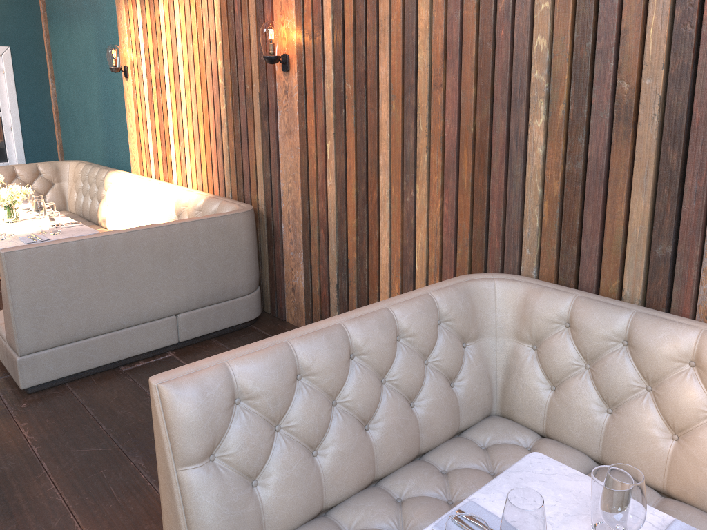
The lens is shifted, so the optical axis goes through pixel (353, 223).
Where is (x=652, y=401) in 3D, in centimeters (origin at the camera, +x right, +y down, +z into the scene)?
(108, 64, 221)

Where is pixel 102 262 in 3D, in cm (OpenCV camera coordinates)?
(-149, 23, 363)

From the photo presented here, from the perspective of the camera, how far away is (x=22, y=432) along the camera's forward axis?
123 inches

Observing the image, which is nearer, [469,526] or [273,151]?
[469,526]

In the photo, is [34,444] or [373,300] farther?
[373,300]

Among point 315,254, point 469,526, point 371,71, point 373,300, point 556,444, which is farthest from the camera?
point 315,254

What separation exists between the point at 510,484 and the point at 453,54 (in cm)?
201

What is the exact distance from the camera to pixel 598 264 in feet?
8.42

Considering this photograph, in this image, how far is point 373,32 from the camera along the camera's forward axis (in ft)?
11.0

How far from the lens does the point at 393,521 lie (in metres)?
2.03

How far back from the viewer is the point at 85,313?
361cm

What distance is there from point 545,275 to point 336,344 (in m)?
1.12

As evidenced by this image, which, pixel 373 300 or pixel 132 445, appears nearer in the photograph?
pixel 132 445

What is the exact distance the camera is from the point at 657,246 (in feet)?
7.73

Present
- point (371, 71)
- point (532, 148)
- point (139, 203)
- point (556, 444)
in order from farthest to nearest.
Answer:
point (139, 203) > point (371, 71) > point (532, 148) > point (556, 444)

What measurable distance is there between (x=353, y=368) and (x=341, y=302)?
5.69ft

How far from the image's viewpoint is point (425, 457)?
7.89ft

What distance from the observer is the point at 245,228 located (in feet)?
14.0

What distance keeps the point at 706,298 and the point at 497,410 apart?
3.16ft

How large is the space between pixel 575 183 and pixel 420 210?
920 mm

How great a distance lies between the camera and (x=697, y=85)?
2160mm

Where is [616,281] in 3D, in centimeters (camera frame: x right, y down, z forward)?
(108, 24, 250)

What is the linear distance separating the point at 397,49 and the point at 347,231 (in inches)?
45.8
